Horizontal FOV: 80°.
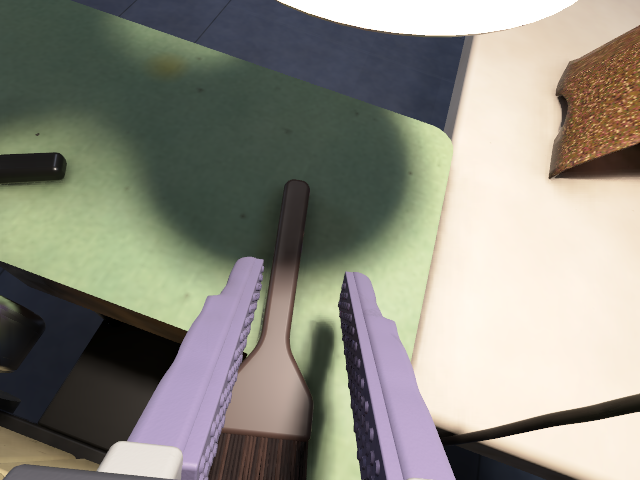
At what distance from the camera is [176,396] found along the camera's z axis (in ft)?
0.270

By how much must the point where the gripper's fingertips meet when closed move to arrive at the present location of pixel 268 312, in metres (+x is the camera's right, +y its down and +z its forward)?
(-0.018, 0.018, 0.024)

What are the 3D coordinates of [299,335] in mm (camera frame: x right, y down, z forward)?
(-11, 49, 199)

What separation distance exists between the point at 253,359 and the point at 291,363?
0.059 feet

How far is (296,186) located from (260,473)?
147 mm

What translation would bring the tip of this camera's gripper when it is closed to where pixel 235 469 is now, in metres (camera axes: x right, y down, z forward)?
(-0.027, 0.077, -0.008)

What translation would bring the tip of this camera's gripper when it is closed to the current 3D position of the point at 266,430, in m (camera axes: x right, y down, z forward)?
(-0.015, 0.064, -0.001)

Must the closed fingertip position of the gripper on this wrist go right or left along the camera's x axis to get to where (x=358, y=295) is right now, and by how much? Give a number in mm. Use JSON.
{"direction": "right", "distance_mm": 22}

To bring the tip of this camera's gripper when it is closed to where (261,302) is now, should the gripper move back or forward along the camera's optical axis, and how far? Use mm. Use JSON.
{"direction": "forward", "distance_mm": 37}

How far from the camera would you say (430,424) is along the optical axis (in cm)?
8.7

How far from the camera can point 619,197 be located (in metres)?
0.320

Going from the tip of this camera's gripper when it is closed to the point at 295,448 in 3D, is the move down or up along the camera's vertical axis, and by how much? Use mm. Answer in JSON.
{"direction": "down", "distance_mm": 71}

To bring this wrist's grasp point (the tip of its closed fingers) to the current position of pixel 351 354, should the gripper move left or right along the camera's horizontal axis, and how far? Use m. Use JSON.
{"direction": "right", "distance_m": 0.018}

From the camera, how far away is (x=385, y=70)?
1.500 m

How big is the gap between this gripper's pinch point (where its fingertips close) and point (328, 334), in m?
0.048

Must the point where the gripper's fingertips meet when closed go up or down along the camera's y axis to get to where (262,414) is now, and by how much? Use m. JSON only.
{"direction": "down", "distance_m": 0.058}

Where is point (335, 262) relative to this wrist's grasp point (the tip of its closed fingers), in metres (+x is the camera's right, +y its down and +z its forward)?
(0.017, -0.005, 0.054)

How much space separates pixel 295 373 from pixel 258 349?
0.021 m

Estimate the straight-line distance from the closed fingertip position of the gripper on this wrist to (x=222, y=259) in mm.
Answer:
65

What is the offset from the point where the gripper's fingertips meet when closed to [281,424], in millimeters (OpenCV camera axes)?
(-9, 62, 1)
